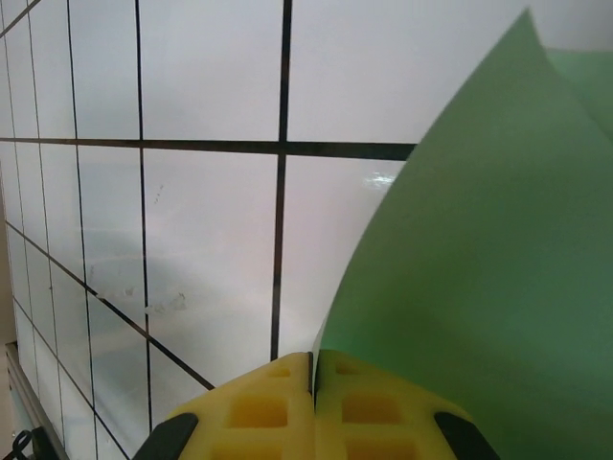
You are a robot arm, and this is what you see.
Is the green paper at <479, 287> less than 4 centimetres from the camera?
Nope.
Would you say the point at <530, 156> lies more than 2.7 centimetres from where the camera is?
Yep.
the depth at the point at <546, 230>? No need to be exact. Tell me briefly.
Approximately 7 centimetres.
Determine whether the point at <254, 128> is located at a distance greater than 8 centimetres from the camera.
Yep.
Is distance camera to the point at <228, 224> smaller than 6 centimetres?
Nope.
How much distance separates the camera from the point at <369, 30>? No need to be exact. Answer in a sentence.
The point at <369, 30> sits about 9 centimetres away.
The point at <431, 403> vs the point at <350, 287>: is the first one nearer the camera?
Yep.
